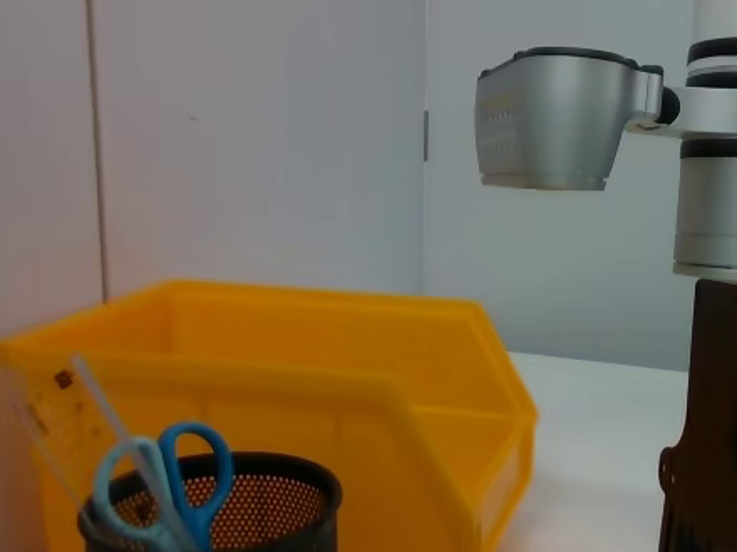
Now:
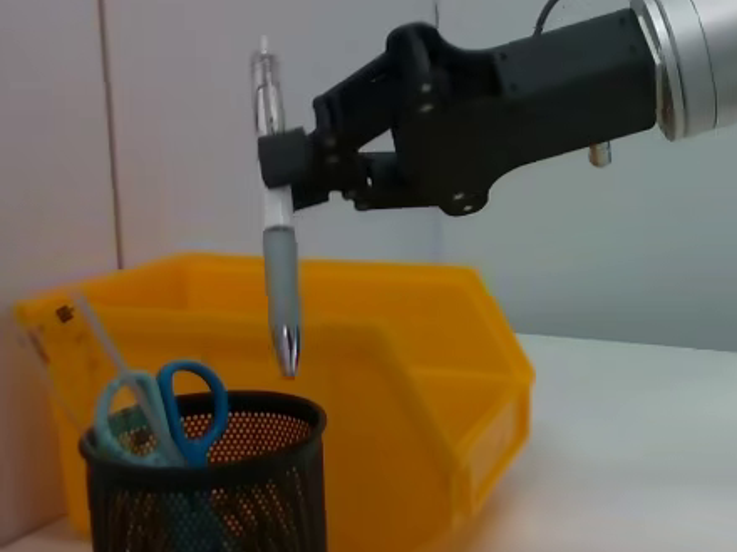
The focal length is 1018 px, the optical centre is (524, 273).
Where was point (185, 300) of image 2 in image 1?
[171, 329]
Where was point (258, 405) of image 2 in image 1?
[265, 467]
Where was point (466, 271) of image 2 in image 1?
[470, 306]
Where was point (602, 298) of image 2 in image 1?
[590, 316]
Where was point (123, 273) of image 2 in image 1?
[109, 306]
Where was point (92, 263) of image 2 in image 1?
[76, 294]
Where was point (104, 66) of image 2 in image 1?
[91, 85]
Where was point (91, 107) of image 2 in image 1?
[77, 130]
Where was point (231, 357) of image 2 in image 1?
[231, 405]
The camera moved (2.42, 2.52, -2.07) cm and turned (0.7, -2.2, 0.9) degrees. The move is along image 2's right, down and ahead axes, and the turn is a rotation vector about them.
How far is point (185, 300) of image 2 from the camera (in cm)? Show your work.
Match in image 1: (171, 329)
Lens distortion: small
With the camera's turn undone = (171, 329) rotated by (-0.7, 2.2, -0.9) degrees = (215, 346)
Disparity in y = 346 - 300 = 46 px
Pixels from centre = 346 - 273 = 73 px
Depth = (focal length * move down - pixels from centre * move ahead) / disparity = (1018 * 2.52 - 73 * (-2.07)) / 46 = (2565.36 - (-151.11)) / 46 = 2716.47 / 46 = 59.1 cm
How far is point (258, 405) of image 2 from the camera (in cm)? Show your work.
Match in image 1: (265, 467)
Lens distortion: small
With the camera's turn undone = (265, 467) rotated by (-0.7, 2.2, -0.9) degrees = (309, 482)
Disparity in y = 482 - 405 = 77 px
Pixels from centre = 482 - 273 = 209 px
Depth = (focal length * move down - pixels from centre * move ahead) / disparity = (1018 * 2.52 - 209 * (-2.07)) / 77 = (2565.36 - (-432.63)) / 77 = 2997.99 / 77 = 38.9 cm
